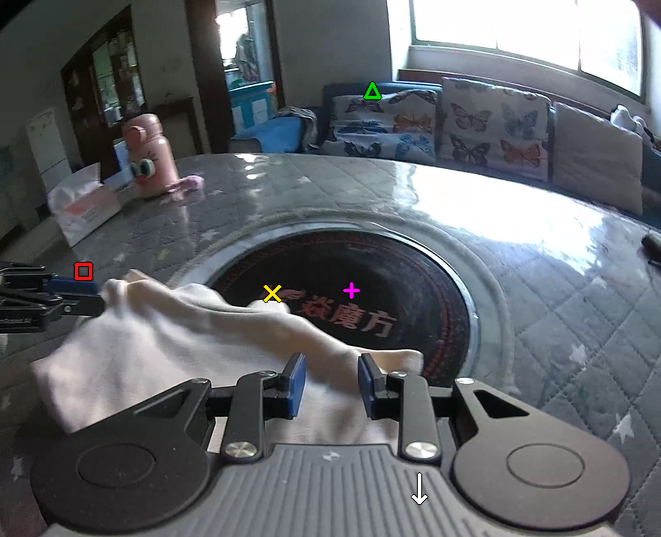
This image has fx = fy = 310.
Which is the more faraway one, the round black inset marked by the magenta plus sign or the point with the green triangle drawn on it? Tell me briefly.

The point with the green triangle drawn on it.

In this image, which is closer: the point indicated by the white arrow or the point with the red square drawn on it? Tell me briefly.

It's the point indicated by the white arrow.

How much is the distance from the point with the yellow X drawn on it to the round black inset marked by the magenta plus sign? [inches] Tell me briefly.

approx 2.5 inches

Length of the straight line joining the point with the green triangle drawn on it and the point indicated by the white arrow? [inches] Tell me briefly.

Straight line: 60.2 inches.

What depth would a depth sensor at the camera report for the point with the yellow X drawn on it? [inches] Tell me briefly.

I'd say 9.5 inches.

